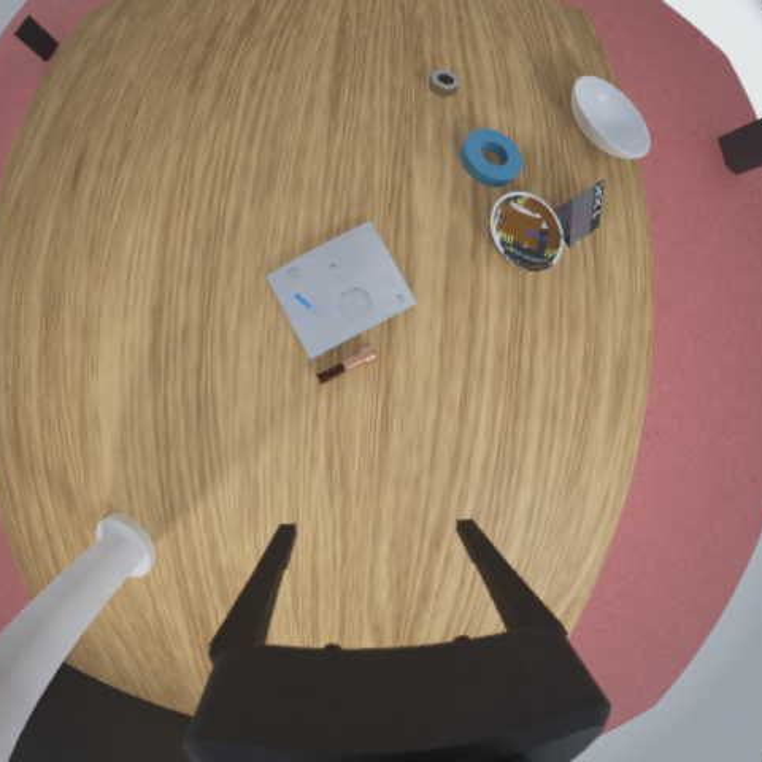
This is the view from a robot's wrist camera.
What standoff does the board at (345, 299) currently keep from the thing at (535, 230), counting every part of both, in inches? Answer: 3.9 inches.
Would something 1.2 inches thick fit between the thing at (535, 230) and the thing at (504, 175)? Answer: No.
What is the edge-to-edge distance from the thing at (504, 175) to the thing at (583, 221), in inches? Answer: 2.2 inches.
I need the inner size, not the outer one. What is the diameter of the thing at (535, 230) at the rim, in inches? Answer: 3.2 inches.
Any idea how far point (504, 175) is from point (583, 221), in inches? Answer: 4.2 inches.
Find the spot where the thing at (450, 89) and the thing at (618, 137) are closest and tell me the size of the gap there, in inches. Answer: 5.9 inches.
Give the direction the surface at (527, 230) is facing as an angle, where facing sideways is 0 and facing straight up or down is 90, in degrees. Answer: 90 deg.
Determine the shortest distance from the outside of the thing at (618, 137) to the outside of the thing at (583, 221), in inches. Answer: 2.8 inches.
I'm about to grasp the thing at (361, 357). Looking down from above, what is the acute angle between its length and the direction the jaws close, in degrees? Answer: 27 deg.
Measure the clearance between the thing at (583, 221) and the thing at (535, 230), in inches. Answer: 0.4 inches.
